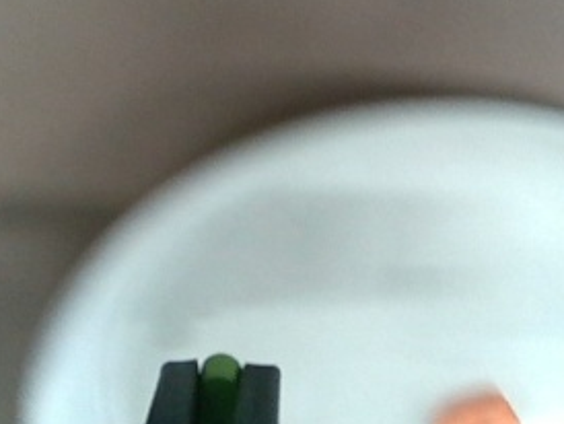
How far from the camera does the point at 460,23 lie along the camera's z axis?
181 millimetres

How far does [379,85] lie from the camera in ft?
0.618

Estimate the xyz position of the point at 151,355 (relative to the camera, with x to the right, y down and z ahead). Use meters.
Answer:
(-0.035, 0.038, 0.219)

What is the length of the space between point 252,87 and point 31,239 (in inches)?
2.77

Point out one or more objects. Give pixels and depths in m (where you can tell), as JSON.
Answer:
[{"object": "dark green straight-bar letter", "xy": [219, 418]}, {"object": "beige plate", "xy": [334, 223], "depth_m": 0.203}]

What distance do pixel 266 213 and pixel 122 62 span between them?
0.051 meters

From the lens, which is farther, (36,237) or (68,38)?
(36,237)

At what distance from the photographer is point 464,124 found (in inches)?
7.17

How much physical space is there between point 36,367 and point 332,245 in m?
0.091

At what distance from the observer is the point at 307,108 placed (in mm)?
190

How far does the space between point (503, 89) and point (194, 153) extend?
3.01 inches

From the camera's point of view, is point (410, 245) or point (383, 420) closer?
point (410, 245)

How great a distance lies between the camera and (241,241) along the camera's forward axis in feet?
0.667

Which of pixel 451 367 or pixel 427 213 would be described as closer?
pixel 427 213

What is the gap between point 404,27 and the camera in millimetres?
181

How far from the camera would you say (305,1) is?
17.7 centimetres

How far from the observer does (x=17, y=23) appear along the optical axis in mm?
176

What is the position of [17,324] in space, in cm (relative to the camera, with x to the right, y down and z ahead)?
(-7.2, 3.0, 21.9)
